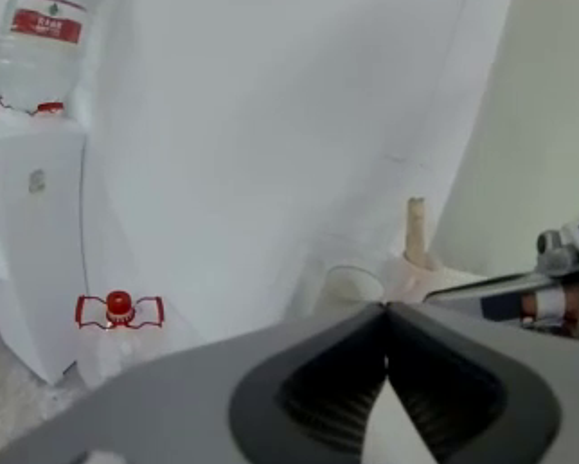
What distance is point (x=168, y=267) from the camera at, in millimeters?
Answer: 761 mm
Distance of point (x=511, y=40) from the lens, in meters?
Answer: 0.417 m
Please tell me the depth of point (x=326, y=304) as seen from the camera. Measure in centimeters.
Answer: 34.6 cm
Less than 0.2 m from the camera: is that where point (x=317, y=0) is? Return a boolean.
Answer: false
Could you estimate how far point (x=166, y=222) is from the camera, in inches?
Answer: 28.2 in
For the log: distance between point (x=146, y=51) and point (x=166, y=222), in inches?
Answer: 17.0 in
